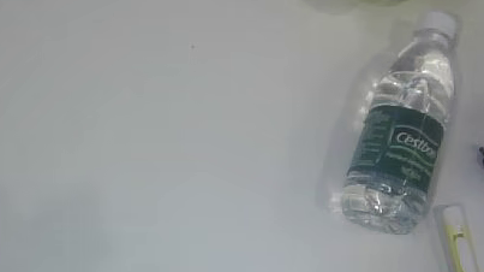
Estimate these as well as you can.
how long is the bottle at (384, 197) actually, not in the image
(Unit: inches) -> 7.0
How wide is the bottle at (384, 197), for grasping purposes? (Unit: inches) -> 2.3
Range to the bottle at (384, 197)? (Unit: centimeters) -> 41.9
